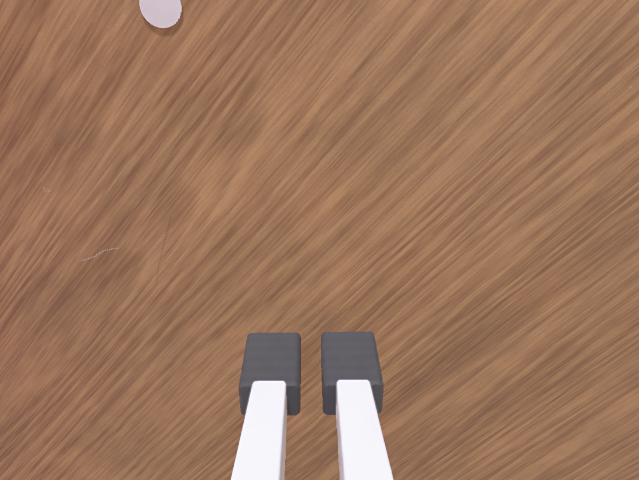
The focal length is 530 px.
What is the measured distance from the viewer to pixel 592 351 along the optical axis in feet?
1.16

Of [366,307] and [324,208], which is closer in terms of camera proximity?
[324,208]

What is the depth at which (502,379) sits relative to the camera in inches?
14.32

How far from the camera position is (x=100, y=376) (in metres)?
0.36

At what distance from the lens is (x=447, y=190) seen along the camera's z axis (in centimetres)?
29.3

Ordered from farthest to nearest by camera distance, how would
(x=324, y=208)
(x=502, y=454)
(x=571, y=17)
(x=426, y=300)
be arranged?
(x=502, y=454) → (x=426, y=300) → (x=324, y=208) → (x=571, y=17)

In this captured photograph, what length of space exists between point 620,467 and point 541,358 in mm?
141

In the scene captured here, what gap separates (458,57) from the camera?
0.848 ft

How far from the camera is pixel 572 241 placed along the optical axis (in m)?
0.31

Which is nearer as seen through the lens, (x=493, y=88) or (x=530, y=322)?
(x=493, y=88)

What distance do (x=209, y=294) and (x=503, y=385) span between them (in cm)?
21.1

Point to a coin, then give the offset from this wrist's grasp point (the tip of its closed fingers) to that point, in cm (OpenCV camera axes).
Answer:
(161,12), offset (-7.2, -12.8, 13.5)

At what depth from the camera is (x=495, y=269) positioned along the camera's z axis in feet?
1.05

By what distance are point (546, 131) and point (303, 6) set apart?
0.14 metres

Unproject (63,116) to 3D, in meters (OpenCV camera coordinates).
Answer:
(-0.131, -0.063, 0.271)

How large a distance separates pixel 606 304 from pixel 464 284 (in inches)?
3.68

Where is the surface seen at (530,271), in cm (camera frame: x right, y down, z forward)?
(12.8, 1.9, 32.0)

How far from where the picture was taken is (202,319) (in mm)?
335
